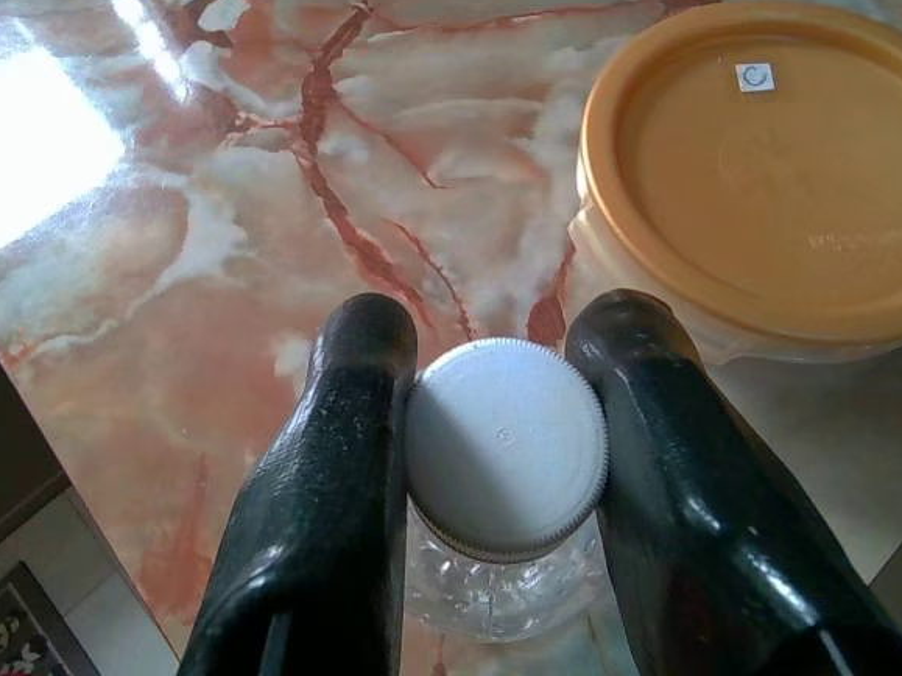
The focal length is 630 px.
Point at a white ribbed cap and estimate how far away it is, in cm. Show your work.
Position in the image: (507, 441)
Edge pixels: (506, 338), (506, 561)
Apparent size = 561 − 338 = 223 px
True size ≈ 2.9 cm
Depth = focal length × true size ÷ apparent size = 630 × 2.9 ÷ 223 = 8.2 cm
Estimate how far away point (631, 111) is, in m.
0.20
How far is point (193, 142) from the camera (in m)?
0.29
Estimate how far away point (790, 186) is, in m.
0.20
